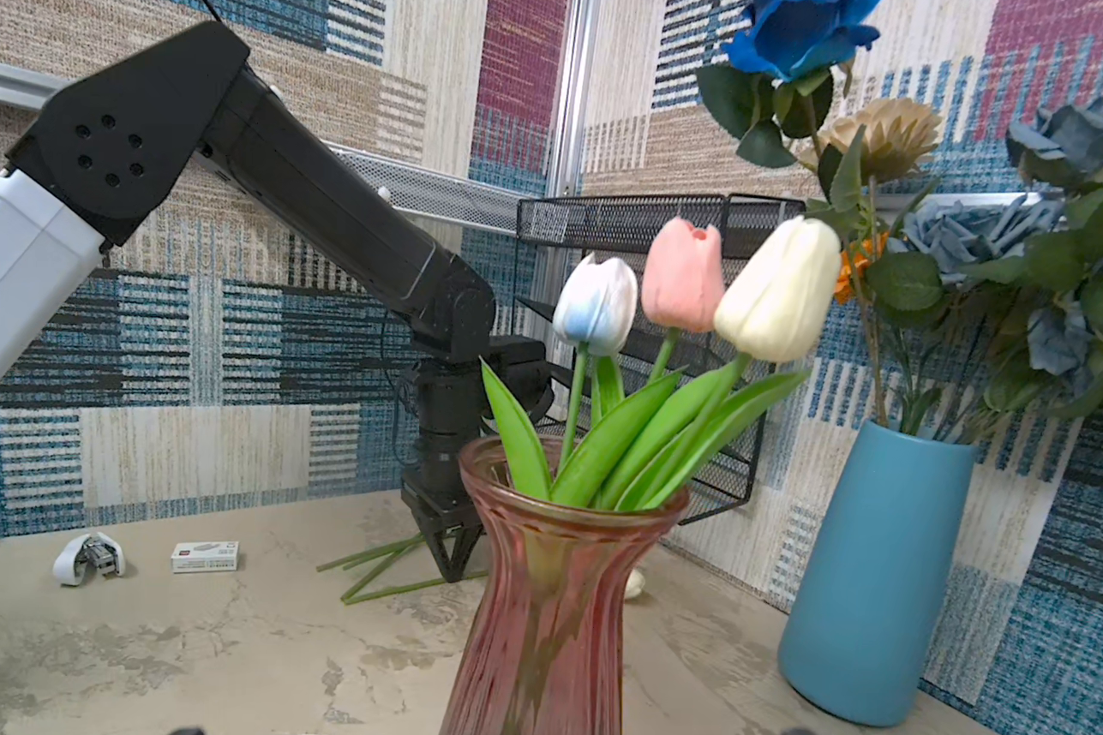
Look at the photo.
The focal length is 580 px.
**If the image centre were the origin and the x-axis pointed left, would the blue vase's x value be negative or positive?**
Negative

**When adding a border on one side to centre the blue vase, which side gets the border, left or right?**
Right

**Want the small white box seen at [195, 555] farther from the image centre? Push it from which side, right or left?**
Right

